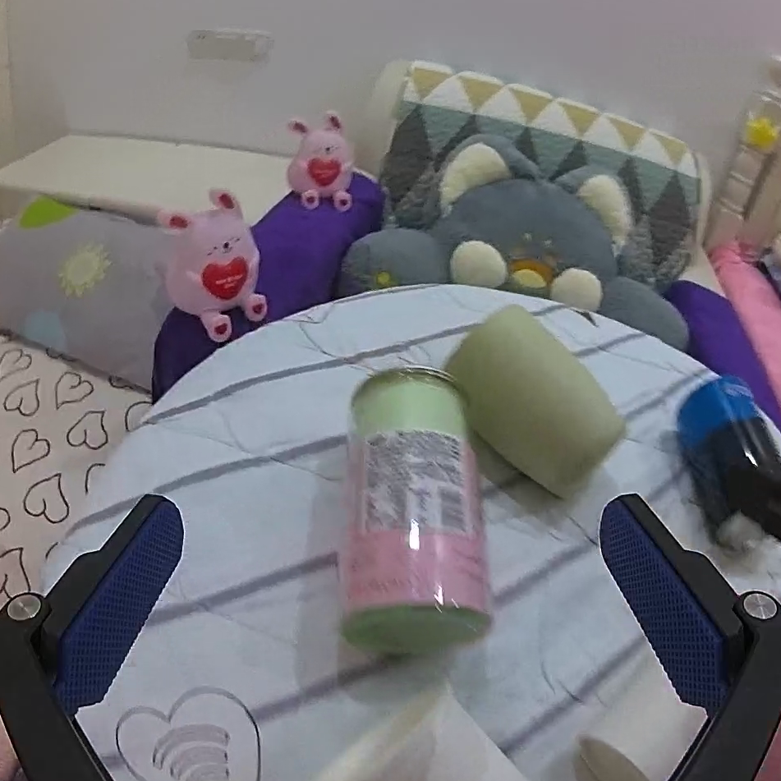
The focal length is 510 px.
Would turning the camera left swing it toward or away from the green cup?
Answer: Away from
Moving the green cup away from the photo's centre by pushing: which side is the pusher on, left or right?
Answer: Left
